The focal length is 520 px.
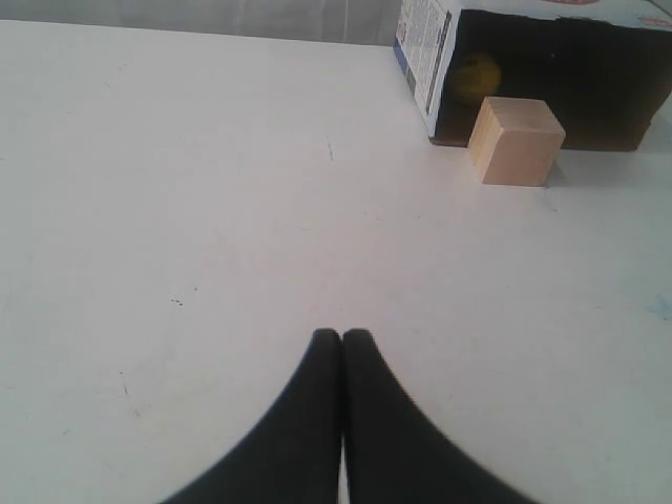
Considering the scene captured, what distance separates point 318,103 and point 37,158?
0.299m

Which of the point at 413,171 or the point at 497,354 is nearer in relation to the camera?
the point at 497,354

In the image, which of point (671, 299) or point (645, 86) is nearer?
point (671, 299)

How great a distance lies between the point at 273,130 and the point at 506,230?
25.8 centimetres

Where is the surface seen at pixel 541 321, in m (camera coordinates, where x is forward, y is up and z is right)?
(0.382, -0.068, 0.152)

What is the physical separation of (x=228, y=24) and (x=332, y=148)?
381mm

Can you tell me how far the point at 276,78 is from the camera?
0.651 metres

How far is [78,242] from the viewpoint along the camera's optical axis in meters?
0.389

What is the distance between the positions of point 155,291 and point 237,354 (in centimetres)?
7.9

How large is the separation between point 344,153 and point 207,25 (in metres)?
0.404

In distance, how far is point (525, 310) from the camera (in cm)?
39.0

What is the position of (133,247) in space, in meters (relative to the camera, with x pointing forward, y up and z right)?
(0.391, -0.014, -0.151)

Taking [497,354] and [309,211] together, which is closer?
[497,354]

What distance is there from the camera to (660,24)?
0.493m

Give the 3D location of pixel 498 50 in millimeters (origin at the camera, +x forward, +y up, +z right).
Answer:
(485, 166, 153)

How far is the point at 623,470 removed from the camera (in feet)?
0.979

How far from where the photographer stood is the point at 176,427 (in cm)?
28.7

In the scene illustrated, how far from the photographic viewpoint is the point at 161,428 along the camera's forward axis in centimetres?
28.5

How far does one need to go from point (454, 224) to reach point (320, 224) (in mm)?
120

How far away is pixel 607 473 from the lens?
11.68 inches

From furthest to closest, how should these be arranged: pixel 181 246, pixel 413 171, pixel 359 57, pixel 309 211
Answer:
pixel 359 57 → pixel 413 171 → pixel 309 211 → pixel 181 246

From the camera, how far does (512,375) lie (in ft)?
1.120

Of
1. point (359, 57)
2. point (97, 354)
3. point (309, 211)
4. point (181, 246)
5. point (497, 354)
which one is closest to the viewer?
point (97, 354)
